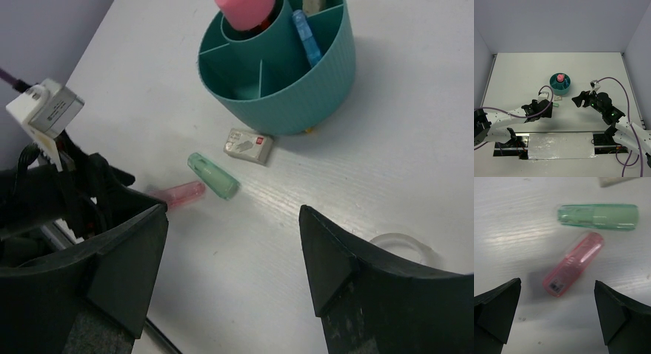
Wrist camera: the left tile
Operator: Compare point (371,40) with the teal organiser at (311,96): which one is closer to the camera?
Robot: The teal organiser at (311,96)
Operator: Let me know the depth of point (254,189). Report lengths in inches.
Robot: 13 inches
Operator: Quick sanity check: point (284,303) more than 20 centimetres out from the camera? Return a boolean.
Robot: True
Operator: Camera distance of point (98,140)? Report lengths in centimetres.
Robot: 51 centimetres
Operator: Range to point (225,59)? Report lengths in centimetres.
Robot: 30 centimetres
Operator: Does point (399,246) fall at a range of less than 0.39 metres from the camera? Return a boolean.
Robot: True
